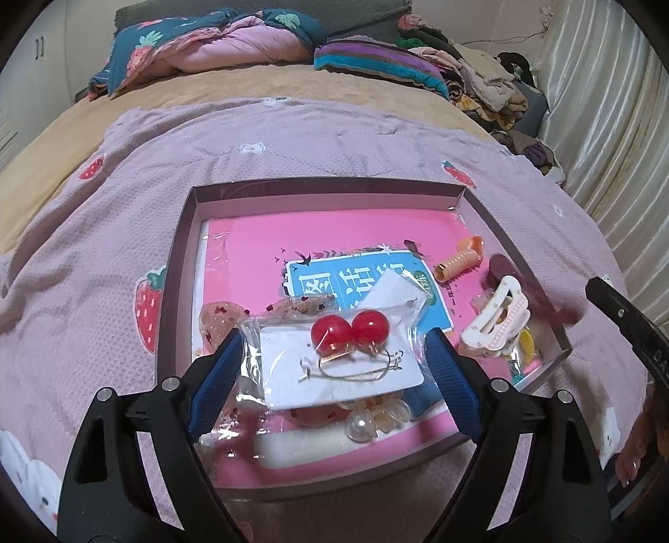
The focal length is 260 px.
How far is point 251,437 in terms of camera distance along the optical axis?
0.12 meters

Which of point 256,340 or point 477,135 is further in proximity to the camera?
point 477,135

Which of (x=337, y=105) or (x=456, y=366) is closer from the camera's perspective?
(x=456, y=366)

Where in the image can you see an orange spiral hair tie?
[458,263]

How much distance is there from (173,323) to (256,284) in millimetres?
71

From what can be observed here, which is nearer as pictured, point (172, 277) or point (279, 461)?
point (279, 461)

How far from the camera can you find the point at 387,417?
123mm

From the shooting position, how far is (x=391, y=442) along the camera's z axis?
0.13 m

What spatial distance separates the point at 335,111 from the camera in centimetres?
42.8

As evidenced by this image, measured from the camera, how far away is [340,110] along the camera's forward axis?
1.431 feet

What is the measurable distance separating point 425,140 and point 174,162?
0.42 meters

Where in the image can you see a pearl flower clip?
[372,422]

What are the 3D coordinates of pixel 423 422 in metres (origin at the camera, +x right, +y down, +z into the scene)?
(0.057, 0.102, 0.138)

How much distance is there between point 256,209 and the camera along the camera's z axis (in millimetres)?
228

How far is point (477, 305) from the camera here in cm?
20.5

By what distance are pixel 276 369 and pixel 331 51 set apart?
1.12 m

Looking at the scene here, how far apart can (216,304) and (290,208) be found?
0.12 meters

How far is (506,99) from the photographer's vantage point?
1.10 metres

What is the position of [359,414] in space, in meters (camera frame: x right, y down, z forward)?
(0.013, 0.080, 0.122)

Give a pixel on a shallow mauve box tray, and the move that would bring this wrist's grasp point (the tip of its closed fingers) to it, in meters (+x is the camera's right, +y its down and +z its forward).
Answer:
(180, 259), offset (-0.109, -0.040, 0.029)
